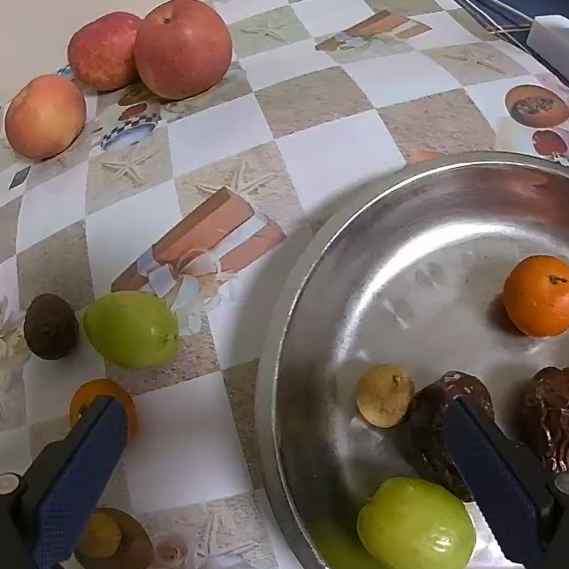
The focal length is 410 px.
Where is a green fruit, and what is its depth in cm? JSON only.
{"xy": [416, 526], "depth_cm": 12.3}
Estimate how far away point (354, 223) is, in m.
0.183
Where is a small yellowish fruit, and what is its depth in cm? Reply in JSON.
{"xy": [385, 394], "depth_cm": 15.9}
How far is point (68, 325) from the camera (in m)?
0.202
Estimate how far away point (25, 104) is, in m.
0.246
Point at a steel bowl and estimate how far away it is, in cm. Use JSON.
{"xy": [416, 203], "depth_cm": 19.0}
